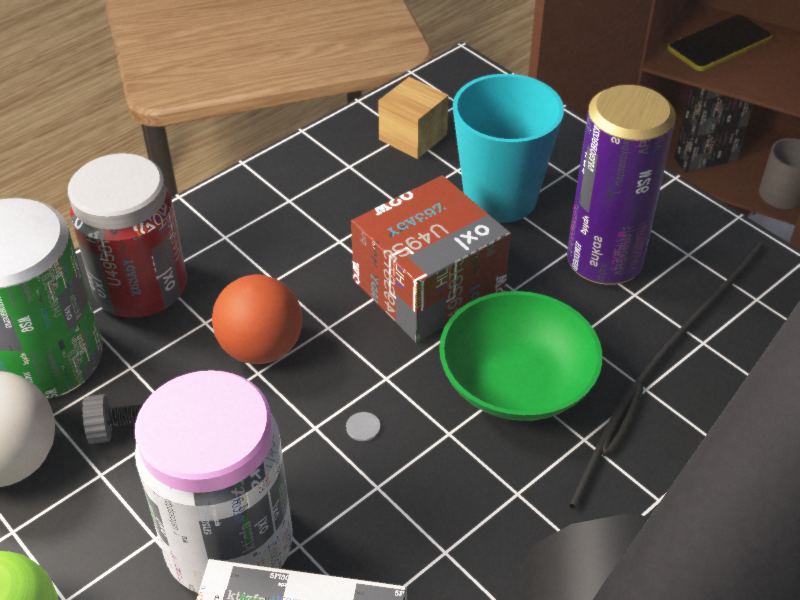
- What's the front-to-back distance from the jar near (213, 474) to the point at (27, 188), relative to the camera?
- 158.3 centimeters
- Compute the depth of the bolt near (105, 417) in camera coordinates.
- 67.4 centimeters
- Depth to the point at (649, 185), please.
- 71.0 centimeters
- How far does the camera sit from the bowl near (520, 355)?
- 72.8 centimeters
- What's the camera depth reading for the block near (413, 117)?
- 84.1 centimeters
